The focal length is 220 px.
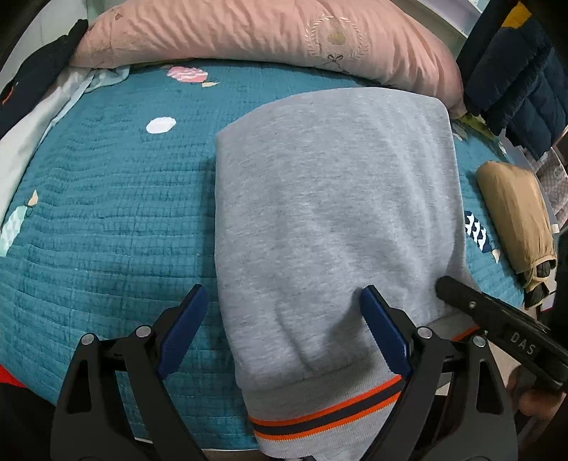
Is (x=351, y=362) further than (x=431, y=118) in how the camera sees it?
No

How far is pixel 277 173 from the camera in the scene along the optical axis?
0.392 feet

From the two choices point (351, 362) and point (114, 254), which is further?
point (114, 254)

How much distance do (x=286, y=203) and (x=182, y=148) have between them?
0.538 feet

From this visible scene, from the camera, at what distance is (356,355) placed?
0.342 feet

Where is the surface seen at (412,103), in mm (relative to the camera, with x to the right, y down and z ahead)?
(109, -107, 139)

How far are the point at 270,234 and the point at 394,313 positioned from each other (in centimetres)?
7.2

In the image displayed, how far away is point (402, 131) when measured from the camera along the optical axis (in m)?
0.132

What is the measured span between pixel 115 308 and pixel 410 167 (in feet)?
0.792

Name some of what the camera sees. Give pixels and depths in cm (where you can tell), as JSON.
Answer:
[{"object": "teal quilted bed cover", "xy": [106, 220], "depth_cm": 15.1}, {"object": "pink pillow", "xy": [248, 32]}]

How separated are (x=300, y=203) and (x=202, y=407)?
15.1 cm

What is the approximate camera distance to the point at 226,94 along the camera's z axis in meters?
0.279

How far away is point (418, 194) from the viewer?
12.8cm

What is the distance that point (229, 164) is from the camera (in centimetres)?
13.1

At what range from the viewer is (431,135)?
0.139 m

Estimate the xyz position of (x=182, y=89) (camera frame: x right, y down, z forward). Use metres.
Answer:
(-0.167, -0.229, 0.274)

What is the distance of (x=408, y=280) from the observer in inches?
4.81

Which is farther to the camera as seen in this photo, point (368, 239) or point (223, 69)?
point (223, 69)
